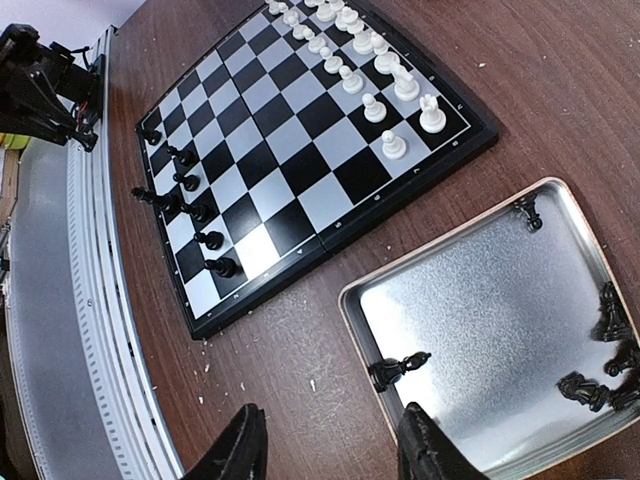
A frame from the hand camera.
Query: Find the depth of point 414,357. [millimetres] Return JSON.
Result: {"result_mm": 202}
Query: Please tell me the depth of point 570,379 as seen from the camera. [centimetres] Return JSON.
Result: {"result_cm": 16}
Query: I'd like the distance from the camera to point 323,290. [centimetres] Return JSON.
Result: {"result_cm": 24}
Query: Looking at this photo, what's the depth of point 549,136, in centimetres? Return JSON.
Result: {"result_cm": 19}
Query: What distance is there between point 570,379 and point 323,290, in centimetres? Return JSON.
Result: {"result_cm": 18}
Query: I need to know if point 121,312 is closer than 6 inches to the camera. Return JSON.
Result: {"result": false}
